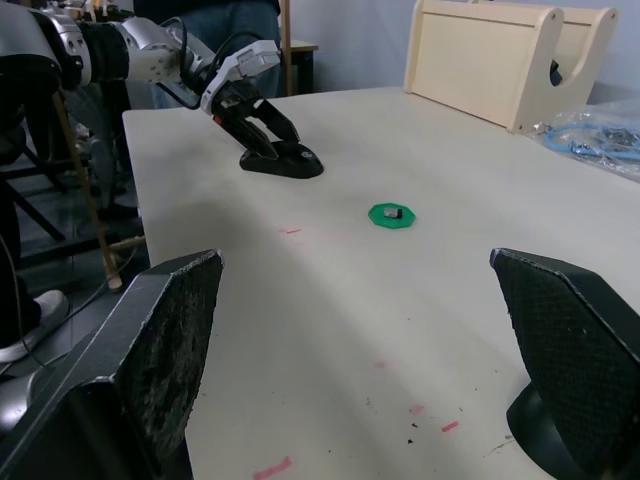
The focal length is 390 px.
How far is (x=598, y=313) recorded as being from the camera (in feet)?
0.21

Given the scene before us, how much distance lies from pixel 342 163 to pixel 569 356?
0.46 meters

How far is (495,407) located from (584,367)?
0.18m

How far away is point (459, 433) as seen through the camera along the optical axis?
0.21m

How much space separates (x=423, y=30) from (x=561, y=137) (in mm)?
369

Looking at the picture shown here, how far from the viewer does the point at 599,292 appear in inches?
2.74

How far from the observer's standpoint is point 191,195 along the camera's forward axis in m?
0.44

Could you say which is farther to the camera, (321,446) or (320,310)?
(320,310)

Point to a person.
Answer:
(235, 24)

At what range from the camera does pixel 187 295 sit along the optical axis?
7.7 cm

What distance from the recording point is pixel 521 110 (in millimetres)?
611

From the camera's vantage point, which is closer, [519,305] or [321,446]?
[519,305]

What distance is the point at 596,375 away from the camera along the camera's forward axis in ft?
0.21

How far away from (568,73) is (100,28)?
0.67 m

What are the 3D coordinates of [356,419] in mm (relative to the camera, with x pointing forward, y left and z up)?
(219, -21, -103)

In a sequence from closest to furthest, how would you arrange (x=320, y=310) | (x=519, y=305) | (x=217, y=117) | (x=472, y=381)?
(x=519, y=305) < (x=472, y=381) < (x=320, y=310) < (x=217, y=117)

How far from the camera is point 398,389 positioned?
23.4cm

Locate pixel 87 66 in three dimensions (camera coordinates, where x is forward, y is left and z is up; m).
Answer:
(0.374, 0.223, 0.163)
